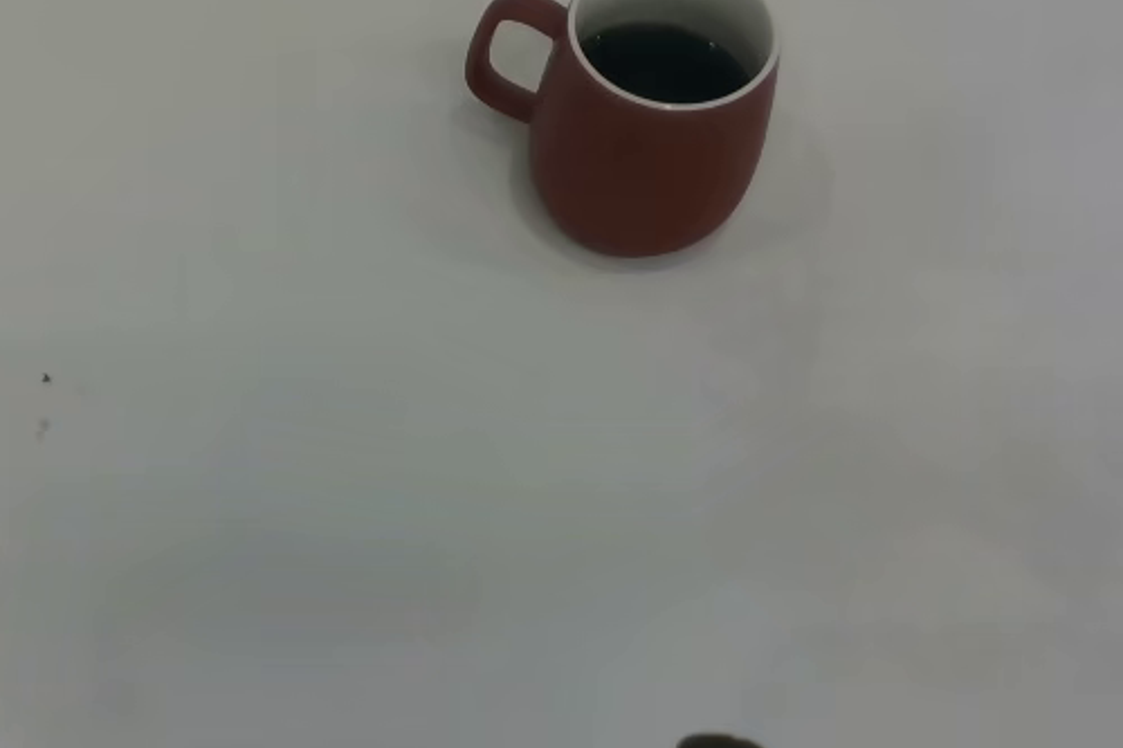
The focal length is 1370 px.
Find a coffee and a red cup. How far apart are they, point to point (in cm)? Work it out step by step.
Coffee: pixel (661, 64), depth ≈ 56.1 cm
Red cup: pixel (636, 176), depth ≈ 52.5 cm
Offset across the image ≈ 5.6 cm
Depth offset = 56.1 − 52.5 = 3.6 cm
Straight-line distance = √(offset across the image² + depth offset²) = √(5.6² + 3.6²) = 6.7 cm
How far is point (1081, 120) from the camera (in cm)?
61.0
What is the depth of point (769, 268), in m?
0.572
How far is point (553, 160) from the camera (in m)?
0.553
